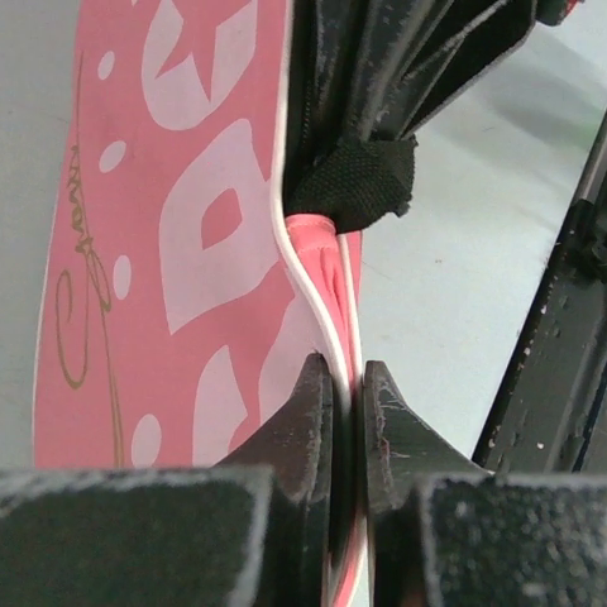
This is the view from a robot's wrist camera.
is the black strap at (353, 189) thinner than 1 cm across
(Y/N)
N

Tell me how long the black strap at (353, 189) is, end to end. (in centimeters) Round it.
3 cm

